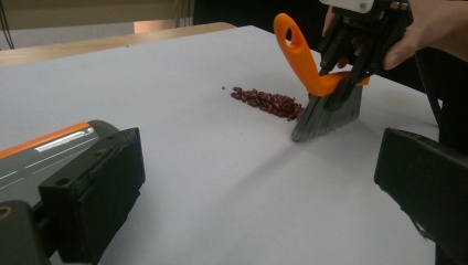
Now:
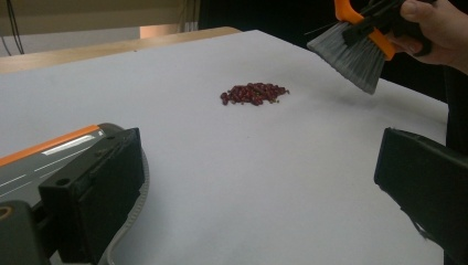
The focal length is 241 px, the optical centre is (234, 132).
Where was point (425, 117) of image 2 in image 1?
[418, 114]
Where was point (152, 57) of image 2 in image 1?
[145, 53]
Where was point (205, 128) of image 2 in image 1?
[198, 125]
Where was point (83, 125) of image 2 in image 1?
[73, 122]
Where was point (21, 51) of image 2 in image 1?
[11, 46]
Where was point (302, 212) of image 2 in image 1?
[295, 209]
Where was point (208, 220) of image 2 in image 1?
[199, 218]
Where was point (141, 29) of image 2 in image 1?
[136, 24]
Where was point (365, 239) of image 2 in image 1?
[358, 236]
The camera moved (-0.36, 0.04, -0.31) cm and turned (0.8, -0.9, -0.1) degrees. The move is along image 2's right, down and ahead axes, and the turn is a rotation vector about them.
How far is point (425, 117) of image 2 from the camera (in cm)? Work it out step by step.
Match in image 1: (418, 114)
Lens distortion: small
With the camera's turn undone = (418, 114) rotated by (-0.8, 0.9, 0.1) degrees = (424, 118)
Shift in x = 424 − 425 = -1 px, too small to triangulate
Estimated depth ≈ 43.3 cm
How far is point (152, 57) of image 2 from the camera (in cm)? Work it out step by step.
Match in image 1: (145, 53)
Lens distortion: small
With the camera's turn undone = (145, 53) rotated by (-0.8, 0.9, 0.1) degrees = (150, 57)
Shift in x = 150 − 152 = -2 px, too small to triangulate
Estimated depth ≈ 43.0 cm
